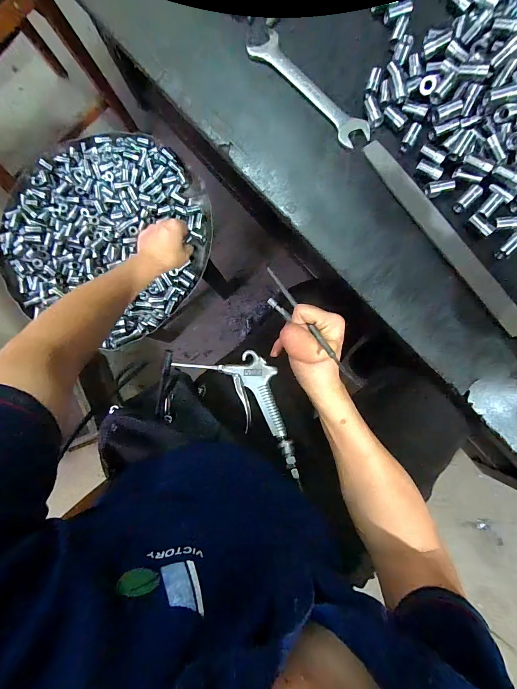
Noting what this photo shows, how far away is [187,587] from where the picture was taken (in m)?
0.159

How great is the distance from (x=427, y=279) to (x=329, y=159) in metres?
0.170

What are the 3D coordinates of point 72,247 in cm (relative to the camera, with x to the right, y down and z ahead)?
(-33.7, -17.6, 57.5)

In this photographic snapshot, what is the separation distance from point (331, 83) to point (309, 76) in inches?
1.04

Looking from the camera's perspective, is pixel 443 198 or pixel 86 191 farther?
pixel 86 191

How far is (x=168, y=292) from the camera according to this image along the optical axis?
0.545 meters

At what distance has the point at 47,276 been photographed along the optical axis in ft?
1.909

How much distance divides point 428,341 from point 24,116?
1583 millimetres

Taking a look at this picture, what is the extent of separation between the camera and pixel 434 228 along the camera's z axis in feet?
1.079

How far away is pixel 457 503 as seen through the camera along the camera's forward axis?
35.19 inches

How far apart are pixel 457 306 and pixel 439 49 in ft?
0.873

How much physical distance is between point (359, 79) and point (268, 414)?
0.404m

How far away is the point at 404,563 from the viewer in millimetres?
317

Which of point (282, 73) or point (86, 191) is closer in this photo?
point (282, 73)

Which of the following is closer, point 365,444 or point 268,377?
point 365,444

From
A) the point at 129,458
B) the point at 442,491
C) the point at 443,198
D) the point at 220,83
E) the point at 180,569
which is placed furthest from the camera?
the point at 442,491

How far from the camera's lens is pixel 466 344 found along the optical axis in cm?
32.4

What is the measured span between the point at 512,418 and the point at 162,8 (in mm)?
630

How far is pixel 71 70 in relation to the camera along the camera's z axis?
40.65 inches

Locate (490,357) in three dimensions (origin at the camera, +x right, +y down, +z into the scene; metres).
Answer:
(0.234, 0.013, 0.320)

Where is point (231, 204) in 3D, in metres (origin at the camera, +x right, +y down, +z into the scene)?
(-0.076, -0.405, 0.914)

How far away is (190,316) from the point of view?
930mm

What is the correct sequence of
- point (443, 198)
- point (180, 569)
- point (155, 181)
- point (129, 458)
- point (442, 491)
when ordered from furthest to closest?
1. point (442, 491)
2. point (155, 181)
3. point (129, 458)
4. point (443, 198)
5. point (180, 569)
